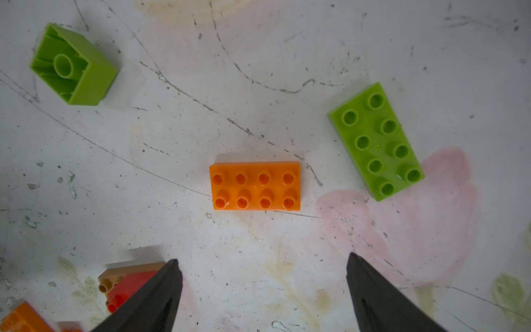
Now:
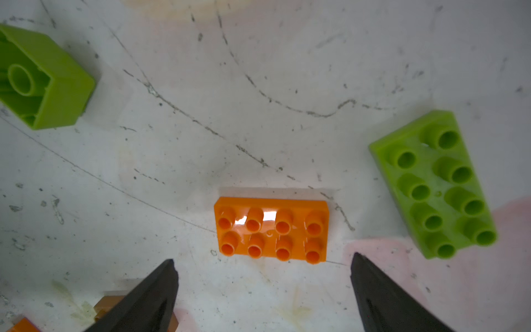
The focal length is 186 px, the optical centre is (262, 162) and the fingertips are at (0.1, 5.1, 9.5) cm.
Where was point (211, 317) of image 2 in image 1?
[206, 281]
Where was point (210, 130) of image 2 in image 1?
[206, 107]
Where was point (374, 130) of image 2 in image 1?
[330, 101]
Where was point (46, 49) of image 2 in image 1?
[84, 44]
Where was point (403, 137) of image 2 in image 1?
[348, 103]
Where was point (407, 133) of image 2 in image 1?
[351, 100]
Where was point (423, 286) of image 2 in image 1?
[381, 231]
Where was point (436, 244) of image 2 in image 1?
[379, 185]
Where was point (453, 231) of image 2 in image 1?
[392, 174]
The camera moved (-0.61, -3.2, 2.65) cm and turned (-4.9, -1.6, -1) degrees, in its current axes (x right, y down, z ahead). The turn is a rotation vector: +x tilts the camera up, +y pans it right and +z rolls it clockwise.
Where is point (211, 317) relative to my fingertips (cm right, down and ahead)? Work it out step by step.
In image 1: (206, 281)
Lens distortion: small
Without the rotation = (206, 281) rotated by (4.9, 1.6, 1) degrees = (212, 258)
Disparity in y = 258 - 317 = -59 px
Pixels from centre = 258 - 162 = 96 px
Depth = (focal length · move down - pixels from centre · move ahead) / disparity = (186 · (-3.2) - 96 · 2.65) / (-59) = (-595.2 - 254.4) / (-59) = -849.6 / (-59) = 14.4 cm
Right of the camera ≈ -4.0 cm
Down from the camera ≈ 11.2 cm
Offset = (right, down, depth) - fingertips = (-4.0, 11.2, 14.4) - (0.1, 5.1, 9.5) = (-4.1, 6.1, 4.9) cm
Would the fingertips close on that exact spot? no
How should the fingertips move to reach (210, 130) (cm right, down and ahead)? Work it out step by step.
In image 1: (206, 107)
Lens distortion: small
Without the rotation = (206, 107) rotated by (4.9, 1.6, 1) degrees = (211, 89)
Disparity in y = 89 - 130 = -41 px
Pixels from centre = 89 - 162 = -73 px
Depth = (focal length · move down - pixels from centre · move ahead) / disparity = (186 · (-3.2) - (-73) · 2.65) / (-41) = (-595.2 - (-193.45)) / (-41) = -401.75 / (-41) = 9.8 cm
Right of the camera = (x - centre x) · depth / focal length = (210 - 262) · 9.8 / 186 = -2.7 cm
Down from the camera = (y - centre y) · depth / focal length = (130 - 162) · 9.8 / 186 = -1.7 cm
Offset = (right, down, depth) - fingertips = (-2.7, -1.7, 9.8) - (0.1, 5.1, 9.5) = (-2.8, -6.8, 0.3) cm
Would the fingertips close on that exact spot? no
